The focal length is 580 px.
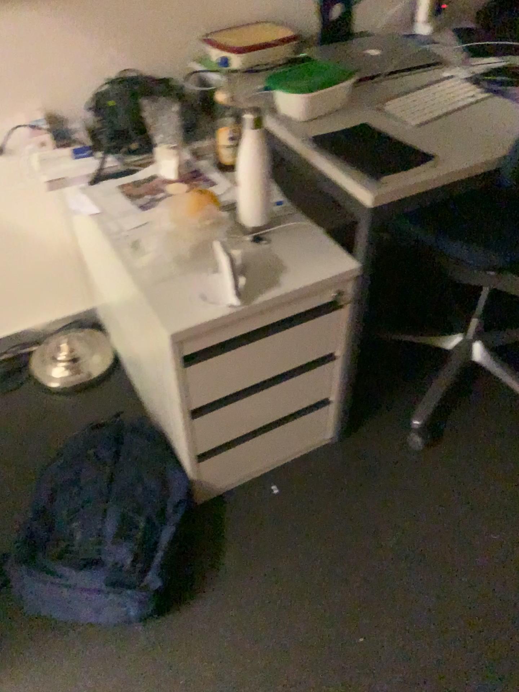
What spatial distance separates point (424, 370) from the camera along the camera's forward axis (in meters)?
1.79

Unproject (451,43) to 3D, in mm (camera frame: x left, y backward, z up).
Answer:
(-555, -1663, 850)

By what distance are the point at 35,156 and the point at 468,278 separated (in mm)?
1213

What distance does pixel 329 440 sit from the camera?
1.57 m

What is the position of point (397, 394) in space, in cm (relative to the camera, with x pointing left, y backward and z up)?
(-42, -173, -17)

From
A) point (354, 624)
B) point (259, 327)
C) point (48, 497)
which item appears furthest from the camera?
point (48, 497)

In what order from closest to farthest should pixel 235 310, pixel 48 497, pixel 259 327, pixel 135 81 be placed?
pixel 235 310
pixel 259 327
pixel 48 497
pixel 135 81

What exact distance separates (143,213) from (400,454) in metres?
0.92

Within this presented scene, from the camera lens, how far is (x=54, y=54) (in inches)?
55.2

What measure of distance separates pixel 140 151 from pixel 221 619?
1113mm

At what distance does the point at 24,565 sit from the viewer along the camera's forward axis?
51.3 inches

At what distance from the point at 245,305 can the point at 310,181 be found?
1128 mm

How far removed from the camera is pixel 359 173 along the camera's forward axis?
115 cm

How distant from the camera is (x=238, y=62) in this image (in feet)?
4.90

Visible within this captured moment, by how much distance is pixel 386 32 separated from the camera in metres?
1.76

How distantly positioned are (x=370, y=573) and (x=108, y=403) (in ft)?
2.89

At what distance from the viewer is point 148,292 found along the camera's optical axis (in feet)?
3.66

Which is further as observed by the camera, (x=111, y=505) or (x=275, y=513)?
(x=275, y=513)

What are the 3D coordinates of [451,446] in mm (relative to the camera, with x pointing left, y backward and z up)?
(-530, -1587, -295)

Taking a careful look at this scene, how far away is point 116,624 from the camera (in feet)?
4.08

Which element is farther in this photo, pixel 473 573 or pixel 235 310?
pixel 473 573

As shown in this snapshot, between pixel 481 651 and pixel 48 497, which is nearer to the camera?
pixel 481 651

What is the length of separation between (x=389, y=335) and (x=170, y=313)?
3.16ft
